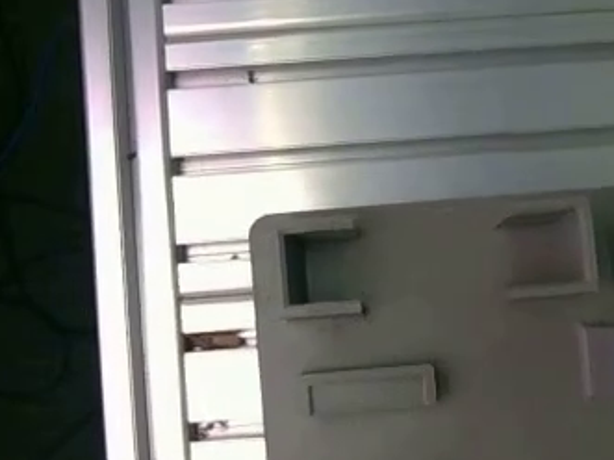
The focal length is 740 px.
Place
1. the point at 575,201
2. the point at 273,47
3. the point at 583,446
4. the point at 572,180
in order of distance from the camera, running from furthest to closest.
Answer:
the point at 273,47
the point at 572,180
the point at 583,446
the point at 575,201

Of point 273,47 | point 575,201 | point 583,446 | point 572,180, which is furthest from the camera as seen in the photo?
point 273,47

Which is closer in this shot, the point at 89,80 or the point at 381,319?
the point at 381,319

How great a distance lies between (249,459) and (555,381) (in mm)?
139

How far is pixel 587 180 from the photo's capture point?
0.324 metres

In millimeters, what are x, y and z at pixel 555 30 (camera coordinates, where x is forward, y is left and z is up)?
(335, -115, 92)

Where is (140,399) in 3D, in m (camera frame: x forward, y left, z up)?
(0.336, 0.075, -0.077)

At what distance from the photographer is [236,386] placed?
0.328 meters

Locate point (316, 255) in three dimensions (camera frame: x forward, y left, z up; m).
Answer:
(0.326, -0.005, -0.011)

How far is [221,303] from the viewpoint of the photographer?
0.333 metres

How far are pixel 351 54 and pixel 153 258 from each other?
12.9 centimetres

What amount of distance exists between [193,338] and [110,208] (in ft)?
0.227

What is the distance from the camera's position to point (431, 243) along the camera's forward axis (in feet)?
1.051

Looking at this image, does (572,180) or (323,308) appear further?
(572,180)

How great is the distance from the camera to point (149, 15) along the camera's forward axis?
35.2 centimetres

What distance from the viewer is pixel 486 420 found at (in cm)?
30.9

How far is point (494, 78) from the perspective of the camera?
13.18 inches

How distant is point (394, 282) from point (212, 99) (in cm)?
11.8

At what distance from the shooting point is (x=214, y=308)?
33.3 centimetres

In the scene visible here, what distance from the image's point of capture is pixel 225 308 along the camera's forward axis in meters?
0.333

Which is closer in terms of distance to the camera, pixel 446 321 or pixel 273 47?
pixel 446 321

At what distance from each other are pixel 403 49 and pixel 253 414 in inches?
7.03

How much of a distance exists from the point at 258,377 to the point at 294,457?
38 mm
